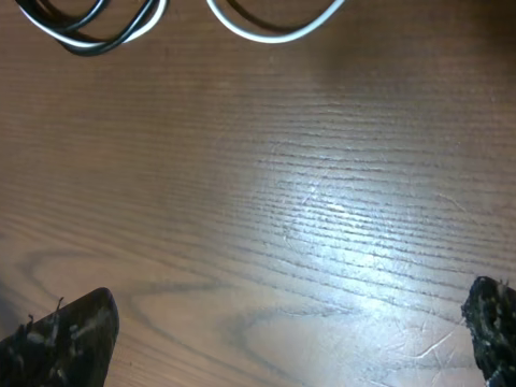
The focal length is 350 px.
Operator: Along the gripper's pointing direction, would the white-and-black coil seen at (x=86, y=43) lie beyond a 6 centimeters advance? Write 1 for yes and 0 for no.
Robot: 1
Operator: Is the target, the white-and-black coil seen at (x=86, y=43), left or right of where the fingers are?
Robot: left
